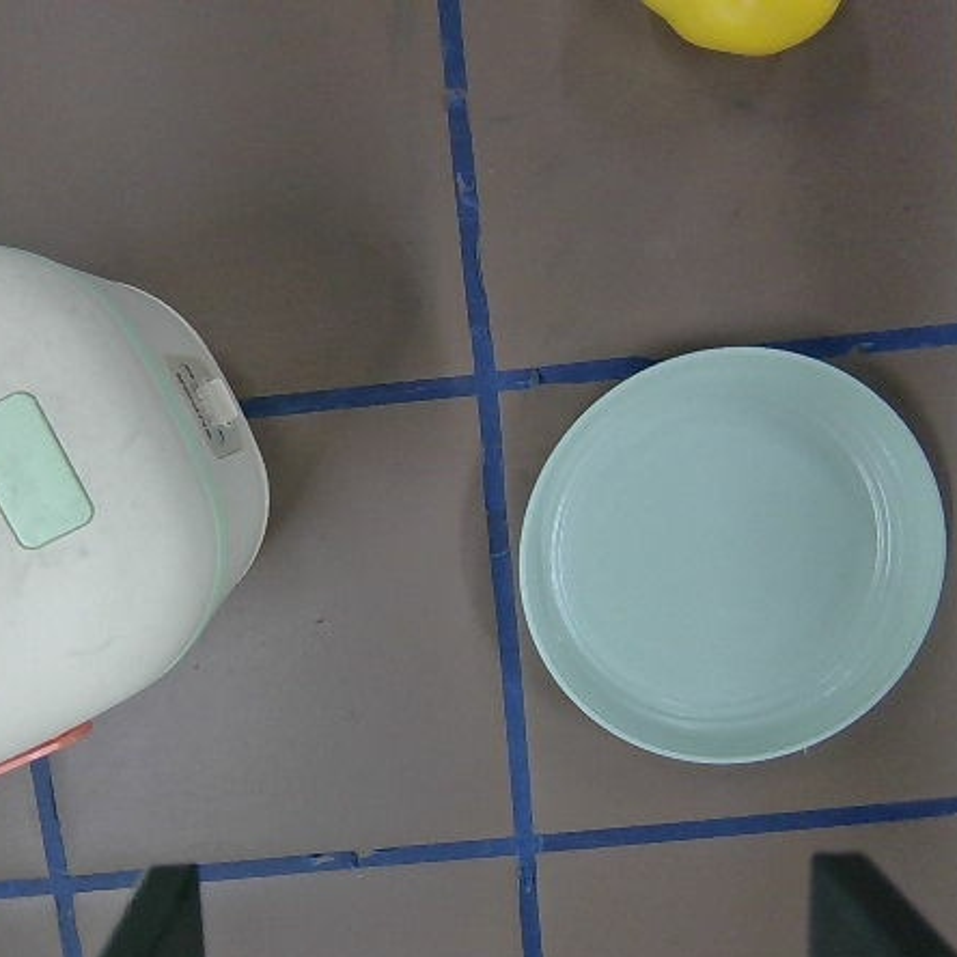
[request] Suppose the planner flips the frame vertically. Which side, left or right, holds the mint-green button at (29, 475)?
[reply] left
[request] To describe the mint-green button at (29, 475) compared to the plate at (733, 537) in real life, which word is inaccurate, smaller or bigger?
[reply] bigger
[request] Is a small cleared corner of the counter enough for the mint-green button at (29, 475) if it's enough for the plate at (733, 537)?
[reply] yes
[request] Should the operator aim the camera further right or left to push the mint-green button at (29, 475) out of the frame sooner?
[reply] right
